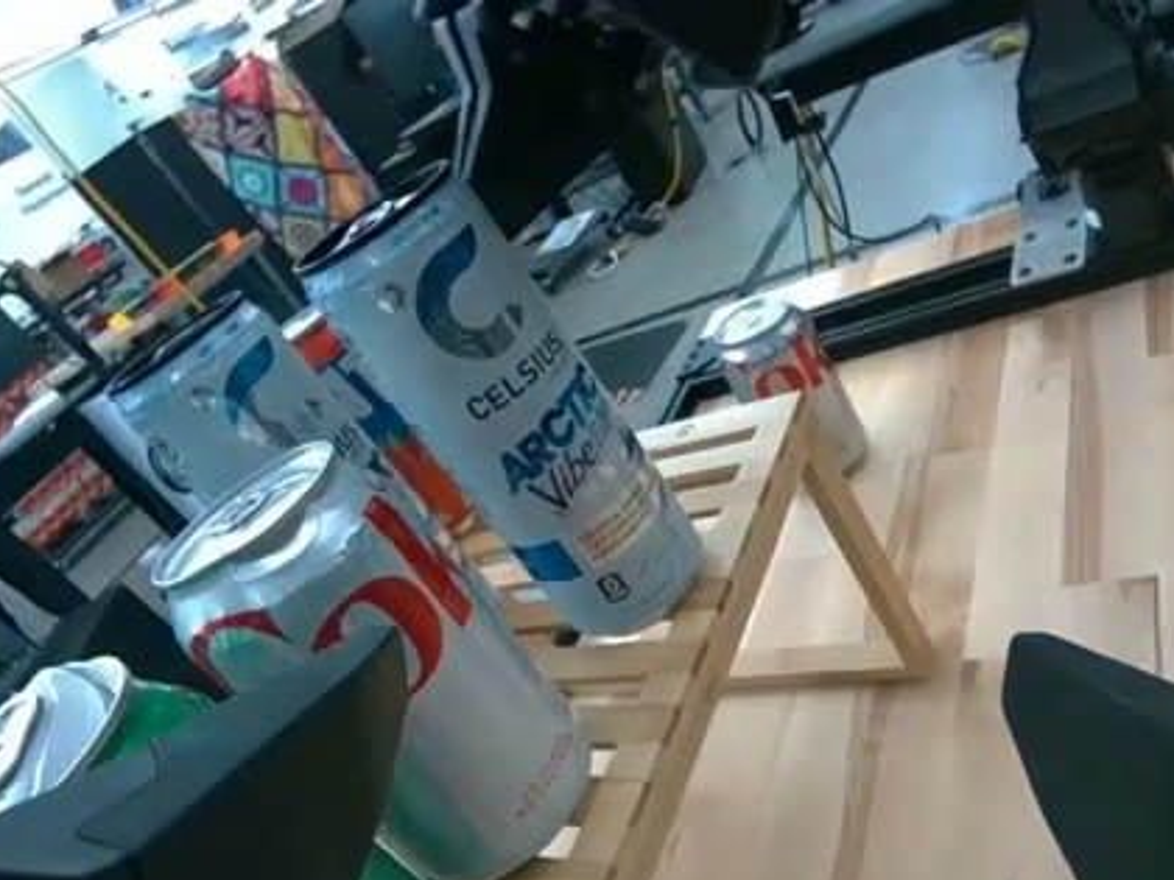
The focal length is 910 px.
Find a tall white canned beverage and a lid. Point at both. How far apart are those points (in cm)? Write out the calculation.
Tall white canned beverage: at (423, 289), depth ≈ 22.9 cm
Lid: at (247, 521), depth ≈ 22.0 cm
Gap in the image plane ≈ 7.2 cm
Depth gap = 22.9 - 22.0 = 0.9 cm
Straight-line distance = √(gap in the image plane² + depth gap²) = √(7.2² + 0.9²) = 7.3 cm
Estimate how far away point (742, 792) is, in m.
0.456
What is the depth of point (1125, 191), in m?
0.588
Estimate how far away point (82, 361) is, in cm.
305.9
